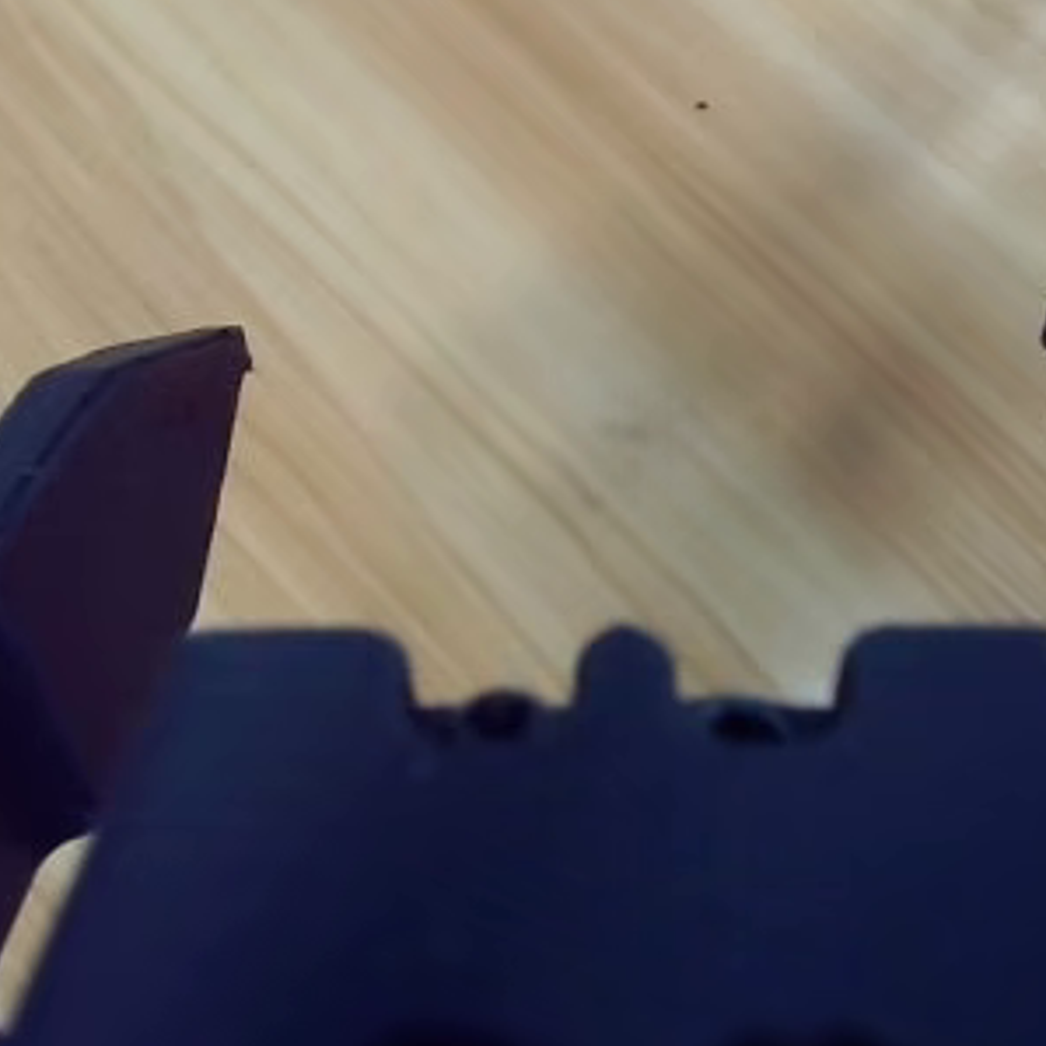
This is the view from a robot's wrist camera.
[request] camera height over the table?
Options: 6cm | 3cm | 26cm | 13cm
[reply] 26cm
